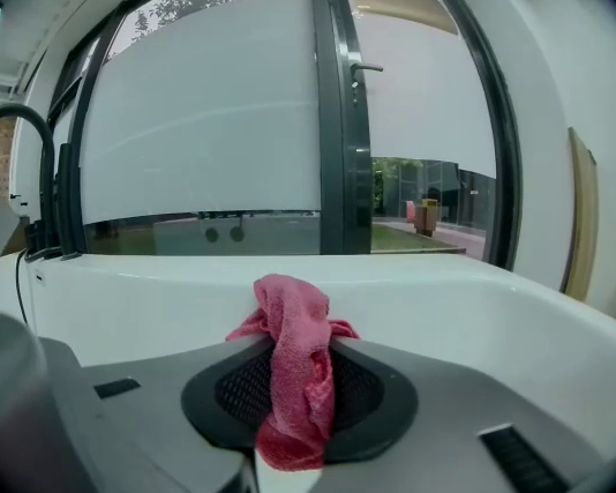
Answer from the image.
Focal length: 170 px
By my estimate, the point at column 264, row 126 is 53.2 centimeters from the camera.
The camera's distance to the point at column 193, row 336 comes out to 11.8 centimeters.
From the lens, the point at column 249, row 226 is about 62.6 centimeters away.
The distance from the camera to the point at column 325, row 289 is 11.5 centimeters.
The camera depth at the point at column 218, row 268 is 13.1 centimeters.
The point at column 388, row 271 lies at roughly 12.5 centimeters from the camera.
